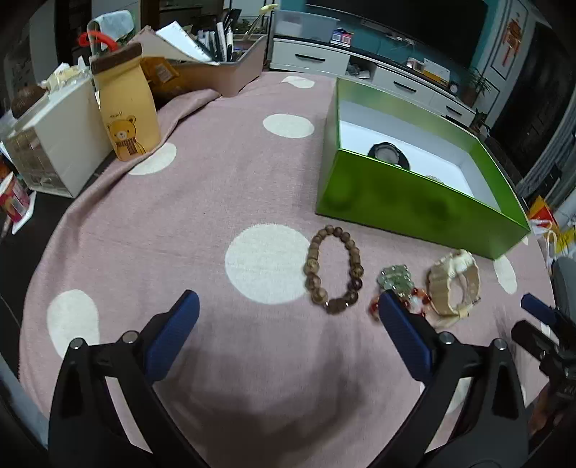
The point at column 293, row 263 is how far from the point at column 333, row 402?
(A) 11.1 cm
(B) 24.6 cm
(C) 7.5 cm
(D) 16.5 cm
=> (A)
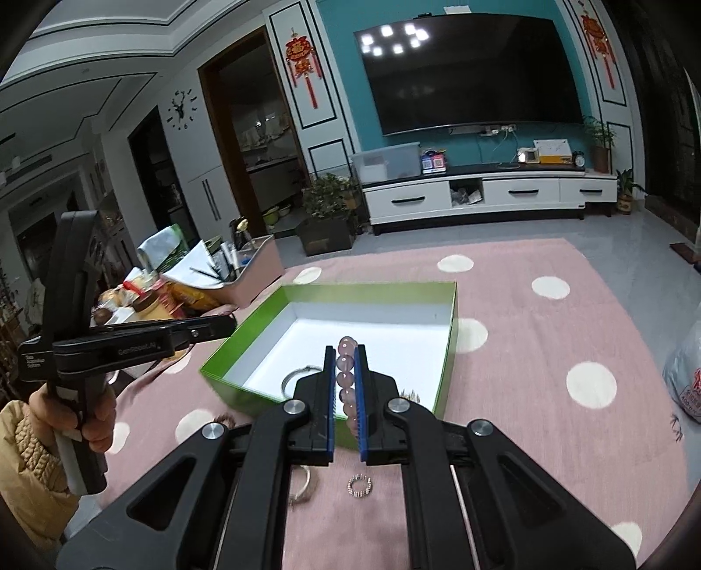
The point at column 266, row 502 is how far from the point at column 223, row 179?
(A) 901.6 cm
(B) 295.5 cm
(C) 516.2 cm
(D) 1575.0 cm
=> (B)
